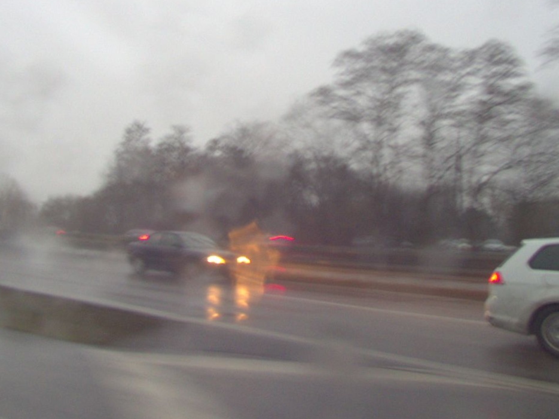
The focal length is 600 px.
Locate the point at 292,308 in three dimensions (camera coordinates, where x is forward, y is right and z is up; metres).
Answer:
(12.43, 0.24, -2.00)

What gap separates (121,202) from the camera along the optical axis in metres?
67.4

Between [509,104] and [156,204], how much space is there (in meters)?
36.8

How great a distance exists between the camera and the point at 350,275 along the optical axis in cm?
1719

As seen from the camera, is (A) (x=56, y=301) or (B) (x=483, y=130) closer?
(A) (x=56, y=301)

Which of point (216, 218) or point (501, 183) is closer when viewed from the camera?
point (501, 183)

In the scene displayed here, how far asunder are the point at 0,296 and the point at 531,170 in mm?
40737

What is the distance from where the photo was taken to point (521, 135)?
140 ft

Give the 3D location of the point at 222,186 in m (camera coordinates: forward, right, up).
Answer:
(50.69, -4.91, 1.95)

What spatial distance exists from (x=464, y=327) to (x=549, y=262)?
128cm

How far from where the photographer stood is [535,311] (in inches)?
282

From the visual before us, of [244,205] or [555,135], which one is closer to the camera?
[555,135]

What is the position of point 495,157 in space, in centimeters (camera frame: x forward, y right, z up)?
(4520, 1577, 370)

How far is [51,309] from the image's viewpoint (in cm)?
1069

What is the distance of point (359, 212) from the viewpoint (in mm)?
42177

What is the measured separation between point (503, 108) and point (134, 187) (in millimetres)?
37762

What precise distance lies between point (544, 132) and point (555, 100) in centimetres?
277

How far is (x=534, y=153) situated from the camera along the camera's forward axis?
4345cm

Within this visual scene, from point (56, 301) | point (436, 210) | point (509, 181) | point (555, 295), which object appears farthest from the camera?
point (509, 181)

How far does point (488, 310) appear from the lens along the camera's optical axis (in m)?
7.55

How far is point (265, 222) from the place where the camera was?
167 ft

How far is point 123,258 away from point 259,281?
4508 millimetres

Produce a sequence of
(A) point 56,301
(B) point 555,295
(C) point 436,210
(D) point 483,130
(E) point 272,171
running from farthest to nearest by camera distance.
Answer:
(E) point 272,171, (D) point 483,130, (A) point 56,301, (C) point 436,210, (B) point 555,295
